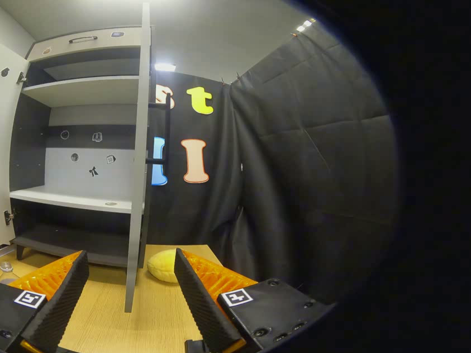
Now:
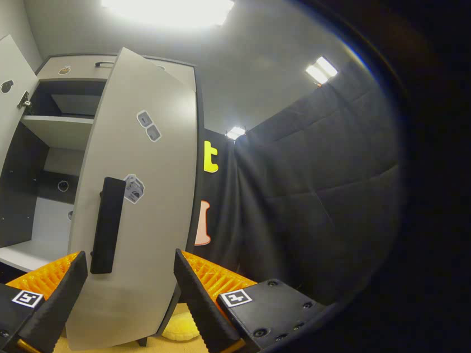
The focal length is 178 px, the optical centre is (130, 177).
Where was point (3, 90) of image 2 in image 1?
[3, 75]
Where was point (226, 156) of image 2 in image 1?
[222, 98]
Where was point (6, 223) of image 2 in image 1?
[23, 169]
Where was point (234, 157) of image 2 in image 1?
[230, 99]
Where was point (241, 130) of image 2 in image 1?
[234, 76]
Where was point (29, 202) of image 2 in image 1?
[39, 153]
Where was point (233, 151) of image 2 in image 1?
[229, 93]
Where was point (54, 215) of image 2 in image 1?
[61, 159]
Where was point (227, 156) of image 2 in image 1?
[223, 99]
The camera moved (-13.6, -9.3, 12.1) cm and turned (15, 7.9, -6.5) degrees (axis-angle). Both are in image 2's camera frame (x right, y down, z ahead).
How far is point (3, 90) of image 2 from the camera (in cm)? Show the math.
Match in image 1: (3, 75)
Lens distortion: too large to triangulate
Depth ≈ 29.6 cm
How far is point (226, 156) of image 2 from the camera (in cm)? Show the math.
Match in image 1: (222, 98)
Lens distortion: too large to triangulate
Depth ≈ 111.9 cm
